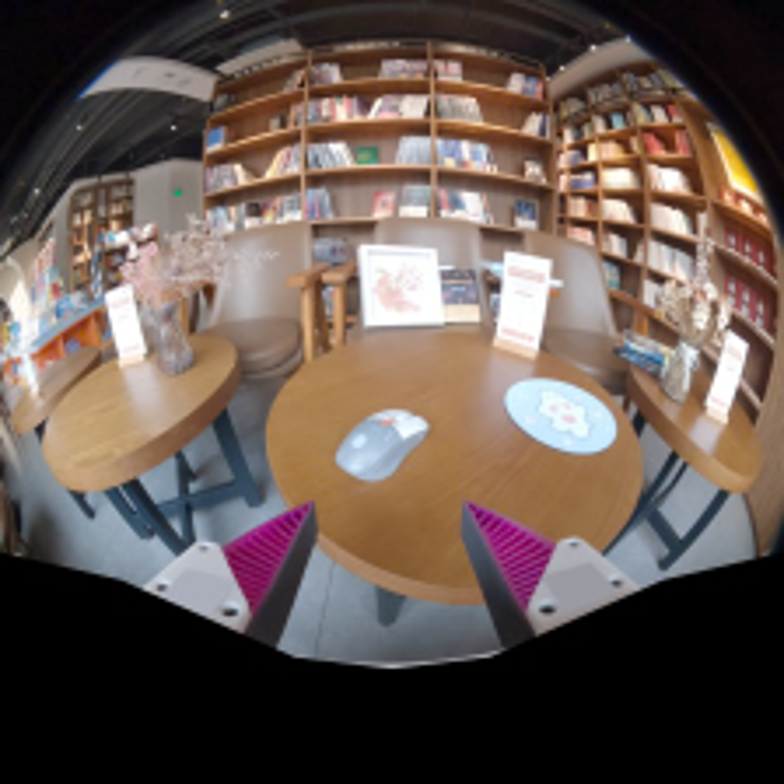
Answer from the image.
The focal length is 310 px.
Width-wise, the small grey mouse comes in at 61 mm.
